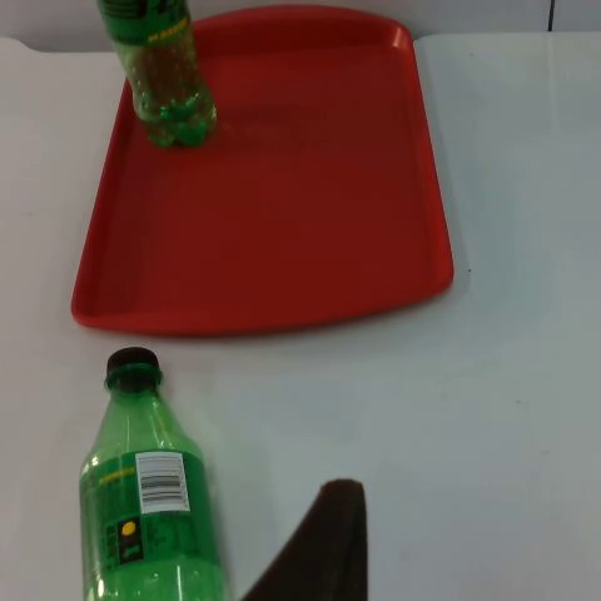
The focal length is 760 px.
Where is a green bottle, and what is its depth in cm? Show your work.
Pixel: (164, 75)
Edges: (128, 78), (197, 59)
Apparent span = √((197 - 128)² + (78 - 59)²) = 72 px
Real span ≈ 5.4 cm
Depth = focal length × real span / apparent span = 760 × 5.4 / 72 = 57.0 cm
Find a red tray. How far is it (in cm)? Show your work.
Pixel: (289, 213)
Edges: (96, 197), (430, 143)
Apparent span = √((430 - 96)² + (197 - 143)²) = 338 px
Real span ≈ 26.0 cm
Depth = focal length × real span / apparent span = 760 × 26.0 / 338 = 58.5 cm
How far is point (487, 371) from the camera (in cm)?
47.7
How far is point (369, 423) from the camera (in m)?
0.46
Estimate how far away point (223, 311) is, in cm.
51.4
